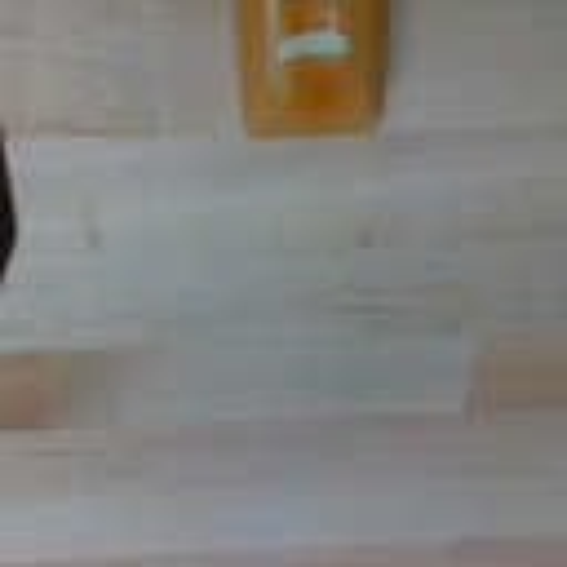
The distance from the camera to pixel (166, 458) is 268 mm.
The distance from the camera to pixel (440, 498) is 289 mm.
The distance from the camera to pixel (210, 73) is 189 mm.
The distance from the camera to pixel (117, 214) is 211 mm.
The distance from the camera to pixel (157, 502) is 281 mm.
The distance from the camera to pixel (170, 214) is 212 mm.
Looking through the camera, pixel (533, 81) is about 197 mm away.
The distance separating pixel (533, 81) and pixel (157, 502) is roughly 223 mm.
